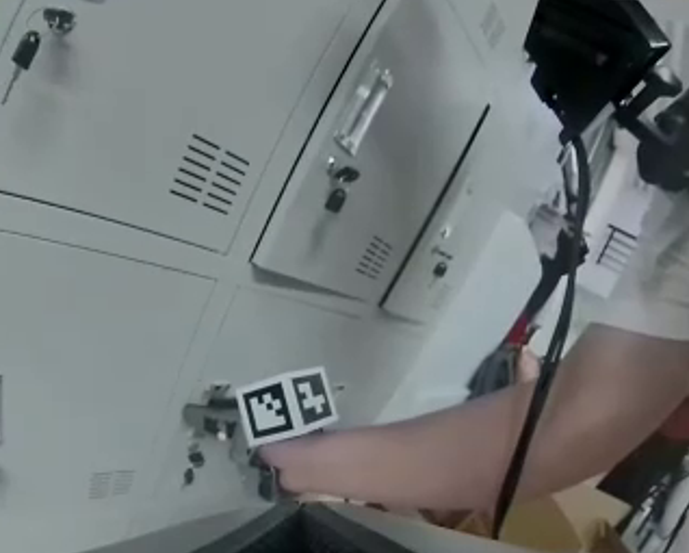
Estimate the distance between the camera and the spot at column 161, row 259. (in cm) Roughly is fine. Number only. 30
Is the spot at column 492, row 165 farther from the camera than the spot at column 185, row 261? yes
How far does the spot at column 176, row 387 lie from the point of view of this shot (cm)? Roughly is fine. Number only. 37
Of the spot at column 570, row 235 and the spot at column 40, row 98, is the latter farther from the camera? no
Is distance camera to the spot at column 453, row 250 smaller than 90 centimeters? yes
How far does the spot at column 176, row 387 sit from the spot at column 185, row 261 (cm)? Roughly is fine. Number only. 17
